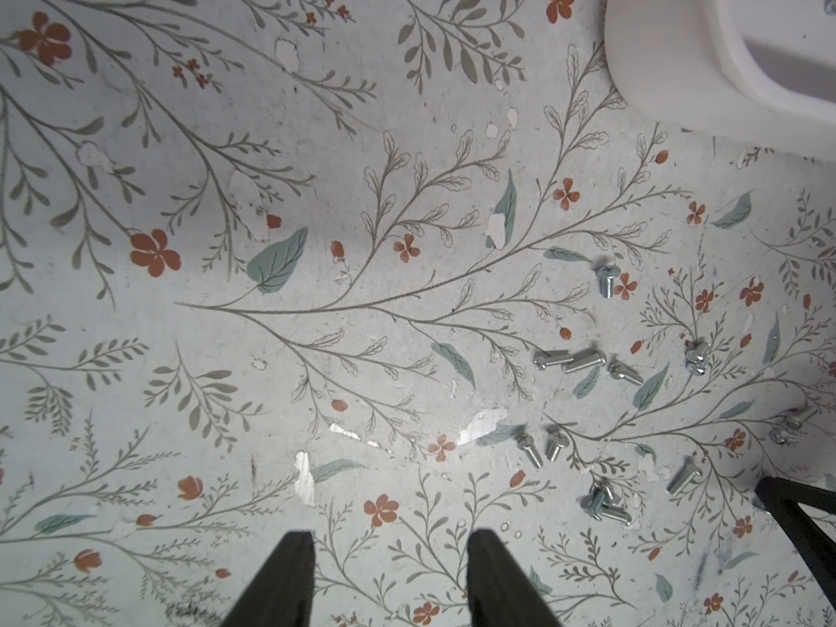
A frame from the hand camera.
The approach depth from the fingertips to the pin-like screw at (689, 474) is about 120 mm.
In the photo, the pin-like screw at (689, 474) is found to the right of the gripper.
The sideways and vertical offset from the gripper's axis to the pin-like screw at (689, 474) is 186 mm right and 100 mm down.
